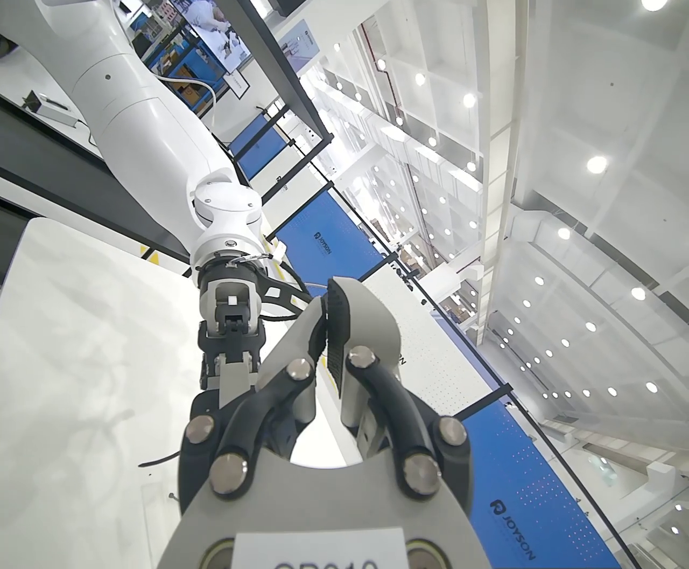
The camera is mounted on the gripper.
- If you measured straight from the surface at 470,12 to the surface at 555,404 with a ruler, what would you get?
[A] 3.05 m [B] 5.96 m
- B
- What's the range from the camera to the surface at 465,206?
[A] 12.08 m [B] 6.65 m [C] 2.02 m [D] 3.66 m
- D
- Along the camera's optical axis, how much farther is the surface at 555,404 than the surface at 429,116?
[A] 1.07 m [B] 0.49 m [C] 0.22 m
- A
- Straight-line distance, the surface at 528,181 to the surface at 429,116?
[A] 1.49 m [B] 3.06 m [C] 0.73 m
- A
